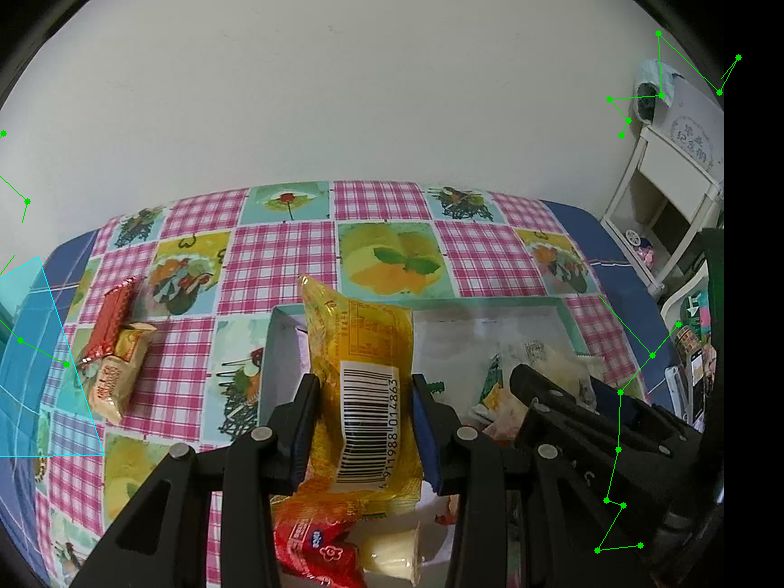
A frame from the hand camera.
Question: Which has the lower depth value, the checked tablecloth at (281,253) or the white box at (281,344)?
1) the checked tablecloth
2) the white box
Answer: 2) the white box

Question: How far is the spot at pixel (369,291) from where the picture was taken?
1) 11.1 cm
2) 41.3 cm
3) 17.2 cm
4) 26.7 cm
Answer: 4) 26.7 cm

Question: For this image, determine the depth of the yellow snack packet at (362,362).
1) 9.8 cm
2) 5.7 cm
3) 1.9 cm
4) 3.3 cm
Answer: 1) 9.8 cm

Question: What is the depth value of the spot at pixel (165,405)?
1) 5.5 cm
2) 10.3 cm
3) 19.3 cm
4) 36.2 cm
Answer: 3) 19.3 cm

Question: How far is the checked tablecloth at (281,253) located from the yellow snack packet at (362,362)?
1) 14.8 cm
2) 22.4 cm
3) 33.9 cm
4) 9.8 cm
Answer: 2) 22.4 cm

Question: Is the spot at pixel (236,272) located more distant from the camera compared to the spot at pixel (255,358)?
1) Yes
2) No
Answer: 1) Yes

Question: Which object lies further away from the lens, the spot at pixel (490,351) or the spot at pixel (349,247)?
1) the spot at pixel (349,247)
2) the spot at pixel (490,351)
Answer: 1) the spot at pixel (349,247)

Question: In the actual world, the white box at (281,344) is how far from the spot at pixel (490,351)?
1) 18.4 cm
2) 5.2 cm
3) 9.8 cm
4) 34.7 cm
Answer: 1) 18.4 cm

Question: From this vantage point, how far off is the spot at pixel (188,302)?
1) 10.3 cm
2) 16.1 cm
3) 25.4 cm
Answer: 3) 25.4 cm

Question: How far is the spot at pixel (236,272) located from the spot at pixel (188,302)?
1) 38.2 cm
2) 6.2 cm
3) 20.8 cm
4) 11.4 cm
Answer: 2) 6.2 cm

